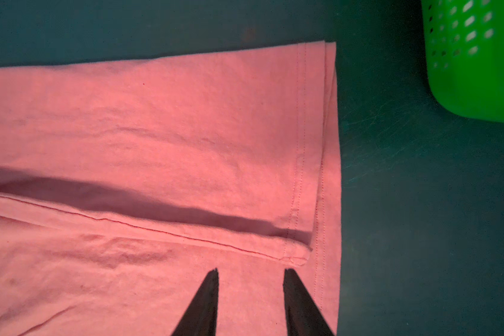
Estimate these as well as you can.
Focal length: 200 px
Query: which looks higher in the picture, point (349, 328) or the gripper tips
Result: In the picture, the gripper tips appear higher than point (349, 328).
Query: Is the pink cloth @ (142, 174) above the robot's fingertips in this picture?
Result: Yes.
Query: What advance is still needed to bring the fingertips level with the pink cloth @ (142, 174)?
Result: 10.8 centimetres along the approach axis.
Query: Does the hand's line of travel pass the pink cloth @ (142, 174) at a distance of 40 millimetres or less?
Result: No
